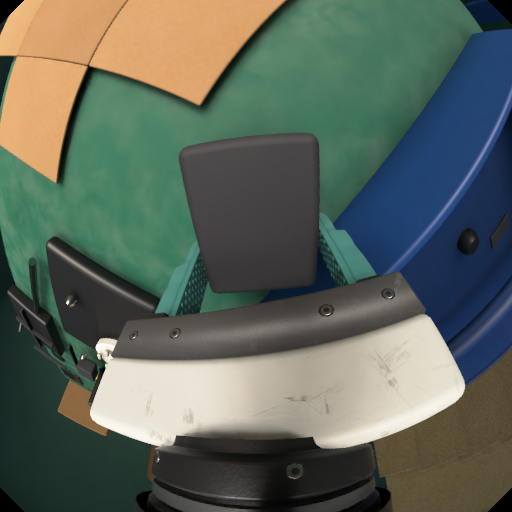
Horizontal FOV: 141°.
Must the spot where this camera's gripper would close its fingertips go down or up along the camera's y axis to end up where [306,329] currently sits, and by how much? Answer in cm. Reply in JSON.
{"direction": "down", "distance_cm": 3.3}

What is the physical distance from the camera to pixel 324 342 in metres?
0.05

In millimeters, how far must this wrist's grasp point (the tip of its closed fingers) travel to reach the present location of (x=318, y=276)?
60

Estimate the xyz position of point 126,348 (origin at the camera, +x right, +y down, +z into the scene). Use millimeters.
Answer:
(-49, 35, 63)

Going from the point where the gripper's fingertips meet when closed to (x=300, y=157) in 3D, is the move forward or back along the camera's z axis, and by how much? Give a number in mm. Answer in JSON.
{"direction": "back", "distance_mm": 58}

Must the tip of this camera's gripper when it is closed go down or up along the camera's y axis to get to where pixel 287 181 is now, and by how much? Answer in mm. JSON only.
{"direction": "up", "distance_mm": 25}

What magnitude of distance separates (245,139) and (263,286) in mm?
91

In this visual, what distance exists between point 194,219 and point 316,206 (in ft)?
0.22

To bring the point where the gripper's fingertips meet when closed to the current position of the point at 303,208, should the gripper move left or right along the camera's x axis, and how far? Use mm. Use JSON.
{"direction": "right", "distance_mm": 23}

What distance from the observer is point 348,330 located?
5.0cm

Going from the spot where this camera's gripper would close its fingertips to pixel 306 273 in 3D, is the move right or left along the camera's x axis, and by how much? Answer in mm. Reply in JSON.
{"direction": "right", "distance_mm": 30}

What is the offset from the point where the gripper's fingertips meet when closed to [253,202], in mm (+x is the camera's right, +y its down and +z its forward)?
(-4, -16, -45)

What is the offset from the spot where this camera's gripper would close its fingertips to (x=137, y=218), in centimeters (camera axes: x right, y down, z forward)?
(-12.2, -2.5, 3.1)

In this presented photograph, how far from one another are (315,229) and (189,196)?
7.3 centimetres

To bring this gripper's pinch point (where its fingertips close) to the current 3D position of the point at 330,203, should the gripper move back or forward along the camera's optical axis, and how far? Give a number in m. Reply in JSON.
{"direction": "forward", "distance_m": 0.024}

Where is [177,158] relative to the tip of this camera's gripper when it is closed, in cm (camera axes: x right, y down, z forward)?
(-6.9, -6.9, 0.1)

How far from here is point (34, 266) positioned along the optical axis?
0.648 ft

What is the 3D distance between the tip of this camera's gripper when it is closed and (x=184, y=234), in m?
0.08

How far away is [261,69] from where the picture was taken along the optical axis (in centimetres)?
11.3

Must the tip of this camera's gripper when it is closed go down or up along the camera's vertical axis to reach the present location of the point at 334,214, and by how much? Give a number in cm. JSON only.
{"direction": "up", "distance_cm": 2.6}
